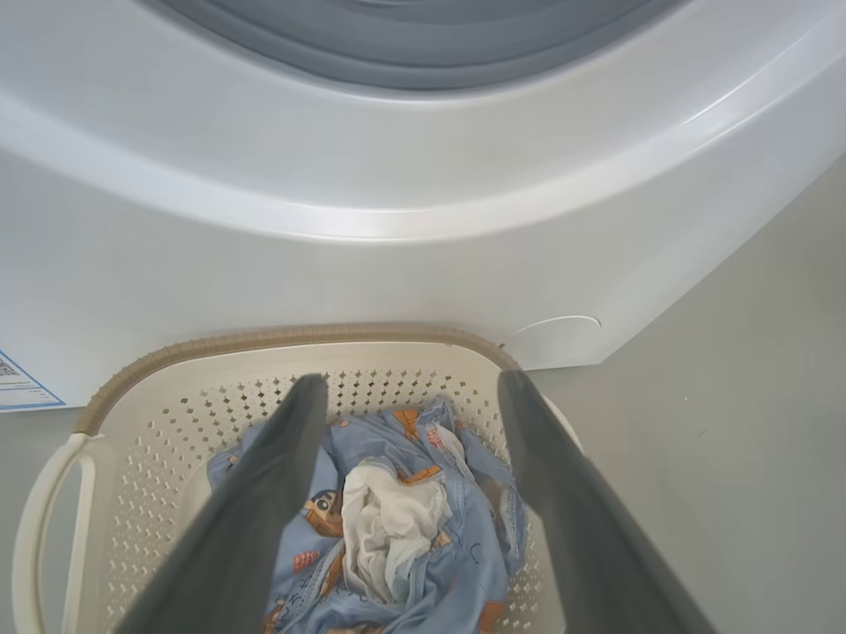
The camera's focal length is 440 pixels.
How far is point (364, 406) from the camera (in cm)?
36.8
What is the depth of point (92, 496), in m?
0.223
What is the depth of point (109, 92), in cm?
16.5
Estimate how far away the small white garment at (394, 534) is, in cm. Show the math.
Actual size: about 6.0 cm
Opposite edges: (343, 529), (434, 539)
Size in the image = sqrt((434 - 343)^2 + (539 - 529)^2) = 92 px
Distance = focal length * actual size / size in the image = 440 * 6.0 / 92 = 28.7 cm
